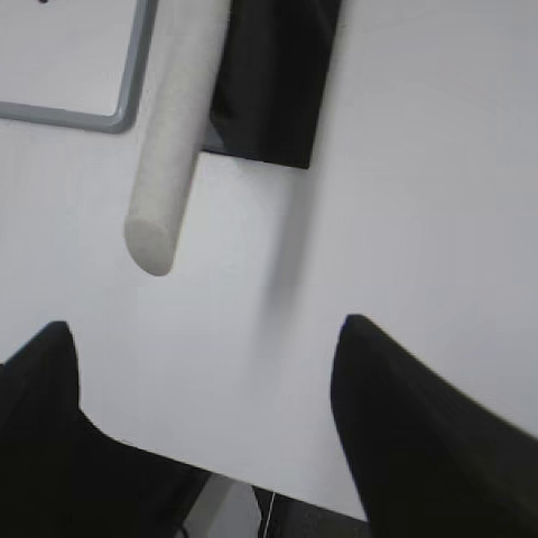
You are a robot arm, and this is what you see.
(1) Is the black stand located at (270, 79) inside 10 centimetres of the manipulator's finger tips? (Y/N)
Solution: N
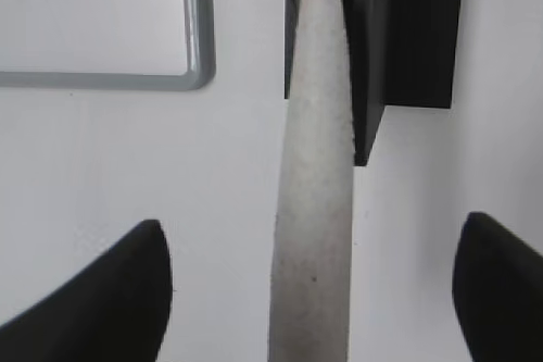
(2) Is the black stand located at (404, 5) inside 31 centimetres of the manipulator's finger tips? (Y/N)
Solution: Y
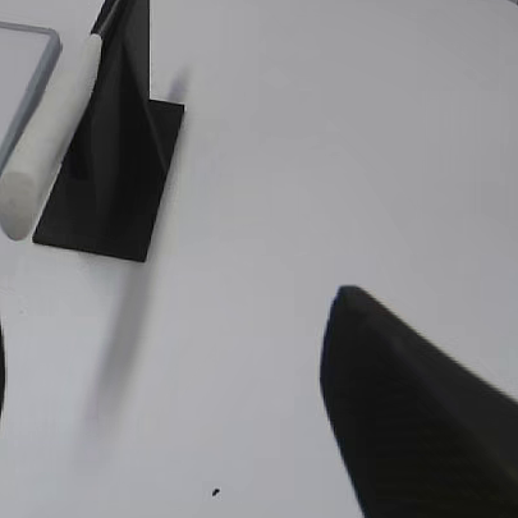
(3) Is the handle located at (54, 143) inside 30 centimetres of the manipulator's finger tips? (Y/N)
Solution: Y
